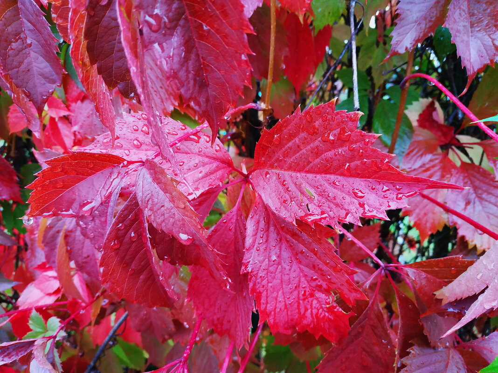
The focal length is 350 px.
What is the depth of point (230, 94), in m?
0.122
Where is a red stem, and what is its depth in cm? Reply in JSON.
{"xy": [361, 246], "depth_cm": 19.6}
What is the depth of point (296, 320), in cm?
15.7
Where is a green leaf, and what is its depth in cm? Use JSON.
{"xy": [388, 126], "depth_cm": 28.5}
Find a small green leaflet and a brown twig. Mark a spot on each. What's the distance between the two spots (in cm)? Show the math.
Small green leaflet: pixel (43, 327), depth ~ 22.4 cm
Brown twig: pixel (401, 105), depth ~ 24.7 cm
Gap in the image plane ~ 27.9 cm
Depth gap = 24.7 - 22.4 = 2.3 cm
Total distance = sqrt(gap in the image plane**2 + depth gap**2) = sqrt(27.9**2 + 2.3**2) = 28.0 cm
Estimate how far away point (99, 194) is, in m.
0.160
